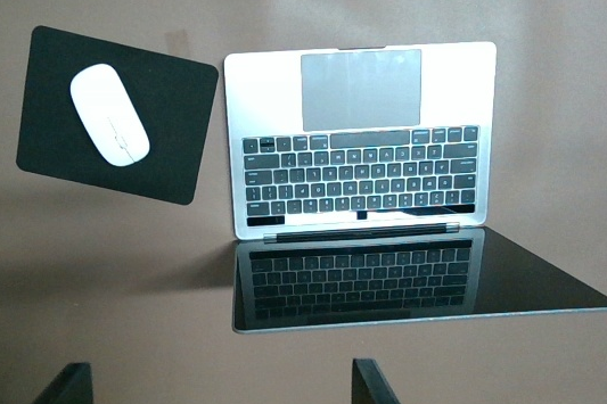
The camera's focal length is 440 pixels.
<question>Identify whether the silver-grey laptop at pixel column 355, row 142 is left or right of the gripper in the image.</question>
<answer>right</answer>
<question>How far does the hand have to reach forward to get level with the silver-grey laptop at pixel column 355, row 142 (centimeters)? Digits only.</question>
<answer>35.0</answer>
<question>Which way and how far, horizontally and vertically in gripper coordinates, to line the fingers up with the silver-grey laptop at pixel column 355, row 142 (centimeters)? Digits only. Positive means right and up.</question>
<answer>[12.8, 10.2]</answer>
